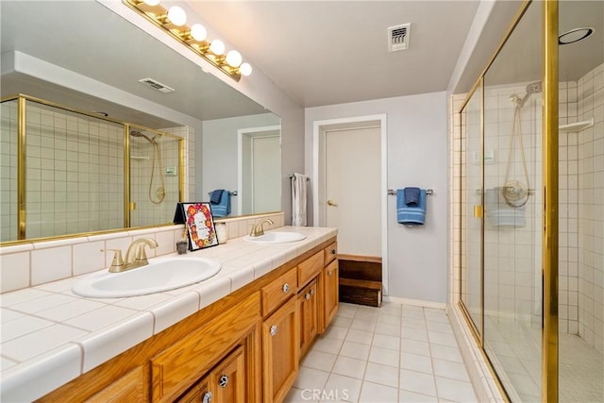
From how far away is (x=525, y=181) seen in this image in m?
1.34

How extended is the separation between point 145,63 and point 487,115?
200 centimetres

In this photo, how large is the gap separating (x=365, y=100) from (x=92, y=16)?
2.38m

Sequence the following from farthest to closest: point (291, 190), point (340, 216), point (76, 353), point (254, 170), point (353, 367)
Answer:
point (340, 216) > point (291, 190) > point (254, 170) > point (353, 367) > point (76, 353)

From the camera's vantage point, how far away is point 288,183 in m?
2.62

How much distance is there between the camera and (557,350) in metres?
0.94

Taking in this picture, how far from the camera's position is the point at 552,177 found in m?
0.92

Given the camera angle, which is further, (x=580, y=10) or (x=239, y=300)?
(x=580, y=10)

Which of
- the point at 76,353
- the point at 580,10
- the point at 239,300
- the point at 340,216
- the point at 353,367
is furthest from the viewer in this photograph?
the point at 340,216

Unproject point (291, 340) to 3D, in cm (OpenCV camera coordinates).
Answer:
(-6, 73, 141)

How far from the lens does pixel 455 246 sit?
236 centimetres

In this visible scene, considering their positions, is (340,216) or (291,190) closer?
(291,190)

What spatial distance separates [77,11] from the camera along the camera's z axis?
0.99m

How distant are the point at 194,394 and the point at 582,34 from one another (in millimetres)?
2301

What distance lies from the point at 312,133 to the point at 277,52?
1219 millimetres

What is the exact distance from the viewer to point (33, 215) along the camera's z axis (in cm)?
85

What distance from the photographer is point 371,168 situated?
3.07 m

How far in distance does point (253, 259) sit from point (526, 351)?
1.33 metres

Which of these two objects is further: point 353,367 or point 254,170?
point 254,170

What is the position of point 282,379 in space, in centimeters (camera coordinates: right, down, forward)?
(-9, 87, 130)

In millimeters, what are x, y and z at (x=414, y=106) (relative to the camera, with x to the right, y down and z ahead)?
(1132, -957, 2689)

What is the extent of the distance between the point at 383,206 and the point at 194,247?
6.60 ft

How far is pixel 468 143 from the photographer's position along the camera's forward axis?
218 cm
